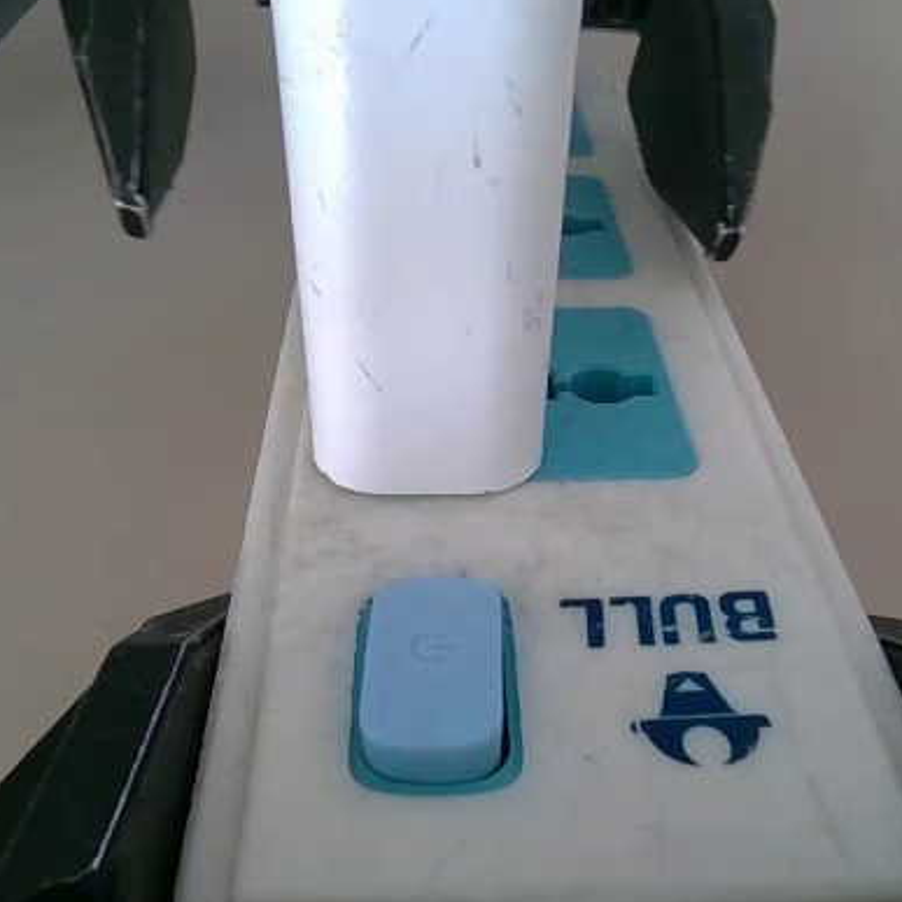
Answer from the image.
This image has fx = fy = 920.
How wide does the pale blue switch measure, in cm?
1.1 centimeters
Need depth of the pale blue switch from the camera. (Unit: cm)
6.7 centimeters
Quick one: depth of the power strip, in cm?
6.5 centimeters
